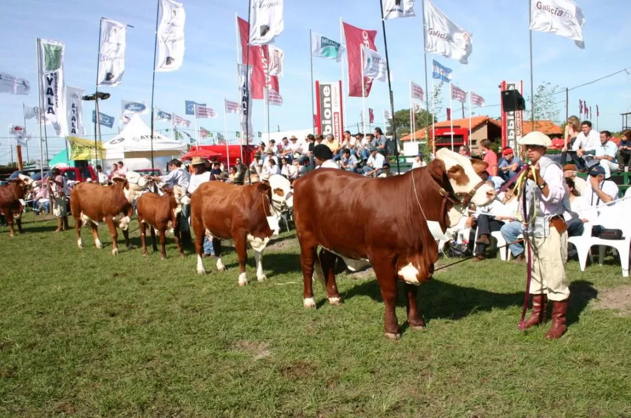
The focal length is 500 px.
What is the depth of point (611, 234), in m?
7.535
